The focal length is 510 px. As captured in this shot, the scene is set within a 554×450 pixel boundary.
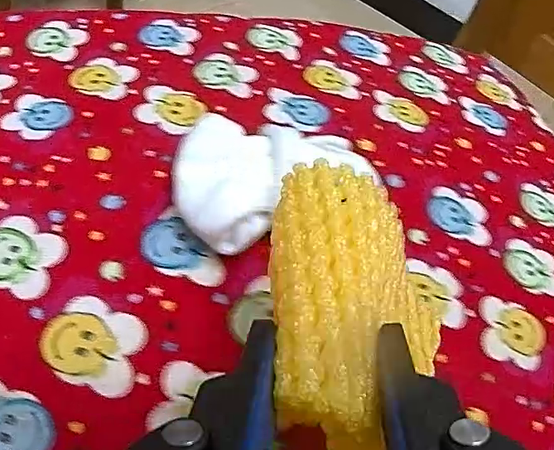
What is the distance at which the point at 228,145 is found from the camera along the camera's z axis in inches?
8.33

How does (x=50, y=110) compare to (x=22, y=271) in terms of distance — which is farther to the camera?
(x=50, y=110)

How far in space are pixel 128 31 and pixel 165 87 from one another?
0.064 meters

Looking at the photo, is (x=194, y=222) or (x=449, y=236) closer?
(x=194, y=222)

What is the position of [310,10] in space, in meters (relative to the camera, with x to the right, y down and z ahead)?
(0.102, -0.710, 1.584)

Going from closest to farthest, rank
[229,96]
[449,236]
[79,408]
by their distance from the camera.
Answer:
[79,408], [449,236], [229,96]

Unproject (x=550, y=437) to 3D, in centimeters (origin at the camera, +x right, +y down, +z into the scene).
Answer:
(11.6, 9.4, 18.4)

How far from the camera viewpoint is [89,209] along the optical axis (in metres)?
0.213

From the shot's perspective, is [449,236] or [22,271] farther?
[449,236]

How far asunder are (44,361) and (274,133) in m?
0.129

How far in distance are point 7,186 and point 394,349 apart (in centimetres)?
18.8

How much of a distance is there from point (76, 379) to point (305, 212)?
0.103 metres

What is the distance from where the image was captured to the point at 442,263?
23.6 cm

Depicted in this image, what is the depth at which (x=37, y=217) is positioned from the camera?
20.3 centimetres

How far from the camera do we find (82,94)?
0.849ft

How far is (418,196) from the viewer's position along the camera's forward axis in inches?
10.41

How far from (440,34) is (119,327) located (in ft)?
5.548

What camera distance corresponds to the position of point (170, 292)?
19.6cm

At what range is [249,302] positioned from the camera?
0.661 feet

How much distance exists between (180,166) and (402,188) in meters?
0.122

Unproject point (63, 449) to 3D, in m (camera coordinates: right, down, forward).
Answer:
(-0.073, 0.074, 0.148)

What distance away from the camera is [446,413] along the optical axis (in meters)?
0.082

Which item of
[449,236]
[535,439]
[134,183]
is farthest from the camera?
[449,236]
